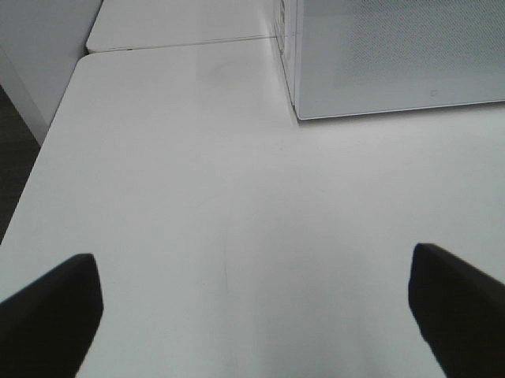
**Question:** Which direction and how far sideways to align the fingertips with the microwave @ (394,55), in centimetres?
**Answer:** Right 17.8 centimeters.

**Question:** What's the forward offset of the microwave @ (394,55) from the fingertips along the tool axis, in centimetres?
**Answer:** Around 38.4 centimeters.

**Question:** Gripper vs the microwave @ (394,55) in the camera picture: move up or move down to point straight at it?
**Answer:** Up.

